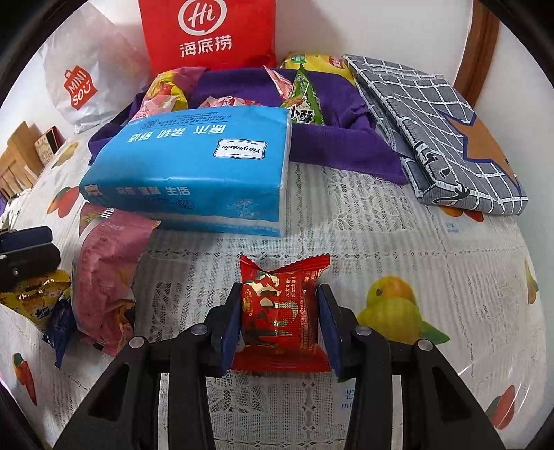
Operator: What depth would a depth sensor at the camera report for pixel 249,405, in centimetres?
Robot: 8.6
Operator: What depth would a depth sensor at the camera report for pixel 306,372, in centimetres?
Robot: 9.0
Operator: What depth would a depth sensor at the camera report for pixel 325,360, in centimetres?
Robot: 9.2
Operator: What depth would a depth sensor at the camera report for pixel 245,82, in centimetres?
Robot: 28.0
